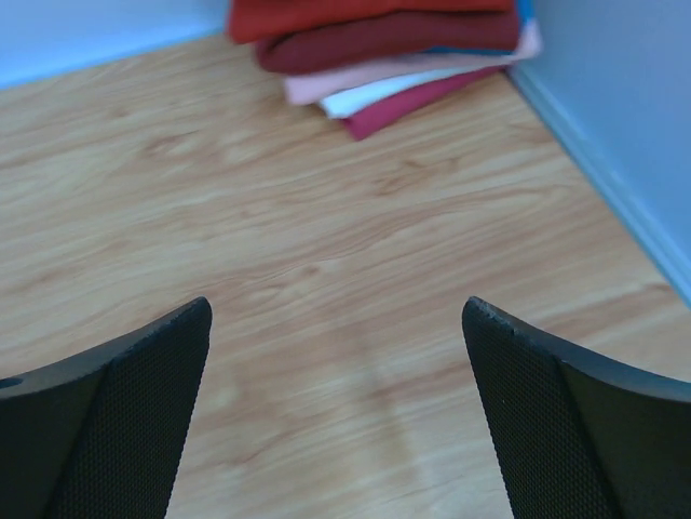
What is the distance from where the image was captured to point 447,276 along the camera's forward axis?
0.337 meters

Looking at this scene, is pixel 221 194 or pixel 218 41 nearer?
pixel 221 194

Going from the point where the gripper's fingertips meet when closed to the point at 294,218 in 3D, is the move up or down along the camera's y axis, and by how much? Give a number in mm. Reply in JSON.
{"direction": "up", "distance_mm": 54}

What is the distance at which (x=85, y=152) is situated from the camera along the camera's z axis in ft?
1.348

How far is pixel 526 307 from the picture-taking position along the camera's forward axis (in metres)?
0.322

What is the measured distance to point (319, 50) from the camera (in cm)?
36.5

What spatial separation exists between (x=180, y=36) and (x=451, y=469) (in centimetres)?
52.5

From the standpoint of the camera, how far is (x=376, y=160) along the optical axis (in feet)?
1.292

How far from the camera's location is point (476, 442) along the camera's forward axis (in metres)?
0.279

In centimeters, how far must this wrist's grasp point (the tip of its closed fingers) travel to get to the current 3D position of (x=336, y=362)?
16.9

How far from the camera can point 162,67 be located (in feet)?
1.527

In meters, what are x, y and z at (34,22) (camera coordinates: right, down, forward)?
(-0.330, -0.253, 0.445)

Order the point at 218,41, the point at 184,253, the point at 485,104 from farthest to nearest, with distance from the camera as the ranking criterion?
the point at 218,41
the point at 485,104
the point at 184,253

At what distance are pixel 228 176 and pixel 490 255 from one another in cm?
24.5

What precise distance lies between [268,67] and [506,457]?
0.364 meters

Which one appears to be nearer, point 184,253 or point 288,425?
point 288,425

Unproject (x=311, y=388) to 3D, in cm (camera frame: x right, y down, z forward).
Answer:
(-2.1, 9.4, 30.0)

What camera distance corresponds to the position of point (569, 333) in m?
0.312

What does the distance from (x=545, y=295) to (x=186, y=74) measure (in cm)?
42.7

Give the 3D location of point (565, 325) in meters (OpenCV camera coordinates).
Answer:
(0.170, 0.052, 0.315)

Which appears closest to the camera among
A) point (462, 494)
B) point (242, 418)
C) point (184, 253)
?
point (462, 494)

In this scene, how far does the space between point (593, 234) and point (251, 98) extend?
0.352m

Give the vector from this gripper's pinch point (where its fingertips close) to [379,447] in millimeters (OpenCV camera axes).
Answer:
(27, 107, 131)

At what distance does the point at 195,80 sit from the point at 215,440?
368 millimetres

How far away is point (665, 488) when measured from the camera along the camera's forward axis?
0.203 feet

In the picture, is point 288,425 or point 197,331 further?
point 288,425

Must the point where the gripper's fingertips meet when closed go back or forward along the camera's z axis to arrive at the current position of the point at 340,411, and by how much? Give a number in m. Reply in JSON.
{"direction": "forward", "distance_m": 0.143}
